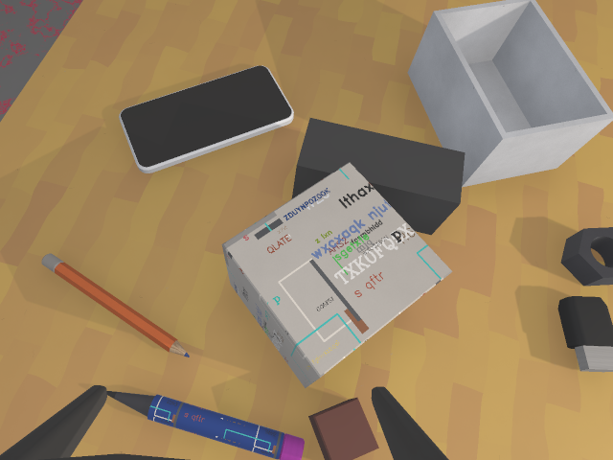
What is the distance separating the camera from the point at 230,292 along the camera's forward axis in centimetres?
30.9

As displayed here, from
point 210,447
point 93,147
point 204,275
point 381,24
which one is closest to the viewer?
point 210,447

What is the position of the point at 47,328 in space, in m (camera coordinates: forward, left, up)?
(0.285, 0.182, -0.069)

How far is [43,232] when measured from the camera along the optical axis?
12.31 inches

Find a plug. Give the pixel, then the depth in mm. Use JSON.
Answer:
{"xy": [590, 333], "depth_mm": 307}

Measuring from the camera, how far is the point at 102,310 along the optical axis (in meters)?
0.294

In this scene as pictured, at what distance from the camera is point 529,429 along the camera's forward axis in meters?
0.293

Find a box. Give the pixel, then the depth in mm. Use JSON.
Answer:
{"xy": [329, 271], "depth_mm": 239}

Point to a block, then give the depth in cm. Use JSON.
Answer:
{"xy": [343, 431], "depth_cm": 25.3}

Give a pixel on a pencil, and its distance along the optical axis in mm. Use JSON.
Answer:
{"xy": [113, 305], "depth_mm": 287}

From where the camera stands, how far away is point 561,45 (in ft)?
1.144

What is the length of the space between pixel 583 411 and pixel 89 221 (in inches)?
14.80

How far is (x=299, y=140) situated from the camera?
370 mm

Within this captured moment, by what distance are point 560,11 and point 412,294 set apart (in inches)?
15.82

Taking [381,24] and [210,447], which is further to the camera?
[381,24]

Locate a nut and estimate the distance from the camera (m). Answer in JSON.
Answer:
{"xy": [606, 248], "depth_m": 0.345}

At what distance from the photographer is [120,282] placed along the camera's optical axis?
303 millimetres

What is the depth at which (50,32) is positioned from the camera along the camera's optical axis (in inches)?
47.51

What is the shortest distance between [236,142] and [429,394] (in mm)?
242

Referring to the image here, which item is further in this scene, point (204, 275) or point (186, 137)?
point (186, 137)

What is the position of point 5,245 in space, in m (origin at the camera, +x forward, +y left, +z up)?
(0.305, 0.228, -0.012)

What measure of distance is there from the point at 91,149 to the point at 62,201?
2.06 inches

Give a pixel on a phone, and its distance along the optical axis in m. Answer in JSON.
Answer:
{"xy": [204, 118], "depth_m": 0.360}
